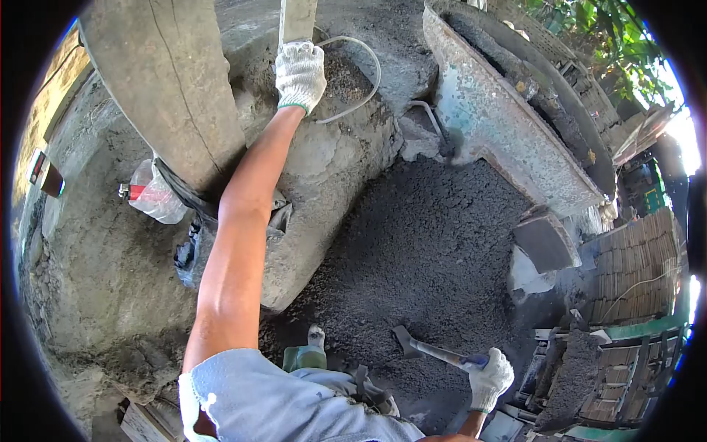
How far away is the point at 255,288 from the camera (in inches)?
8.10

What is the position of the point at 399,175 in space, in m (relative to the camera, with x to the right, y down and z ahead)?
(0.189, -0.225, 1.013)

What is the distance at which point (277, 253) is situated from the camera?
2.380 feet

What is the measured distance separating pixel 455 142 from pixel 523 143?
29.8 cm

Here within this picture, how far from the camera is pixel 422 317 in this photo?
1045 millimetres

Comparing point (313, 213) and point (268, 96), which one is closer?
point (268, 96)

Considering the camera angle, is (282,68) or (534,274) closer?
(282,68)

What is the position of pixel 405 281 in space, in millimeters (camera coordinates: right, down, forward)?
(209, 250, 971)

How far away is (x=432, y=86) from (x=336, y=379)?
1072mm

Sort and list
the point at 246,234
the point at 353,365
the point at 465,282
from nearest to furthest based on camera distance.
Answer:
the point at 246,234
the point at 465,282
the point at 353,365

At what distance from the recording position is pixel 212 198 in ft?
0.96

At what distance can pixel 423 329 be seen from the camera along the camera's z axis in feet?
3.56

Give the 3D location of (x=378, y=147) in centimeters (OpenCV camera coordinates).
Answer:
(8.5, -31.8, 90.1)

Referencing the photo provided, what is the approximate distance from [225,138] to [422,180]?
0.81 metres

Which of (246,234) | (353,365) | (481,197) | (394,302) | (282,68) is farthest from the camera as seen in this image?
(353,365)

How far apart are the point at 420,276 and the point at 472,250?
0.829 feet

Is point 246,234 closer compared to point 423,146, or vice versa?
point 246,234

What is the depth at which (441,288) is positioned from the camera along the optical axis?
0.94 m

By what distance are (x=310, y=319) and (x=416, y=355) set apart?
2.159ft

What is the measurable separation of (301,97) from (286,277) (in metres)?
0.64

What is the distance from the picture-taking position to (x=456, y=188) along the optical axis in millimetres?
812

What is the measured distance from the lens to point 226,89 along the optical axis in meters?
0.19

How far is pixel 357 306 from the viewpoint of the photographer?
1130mm
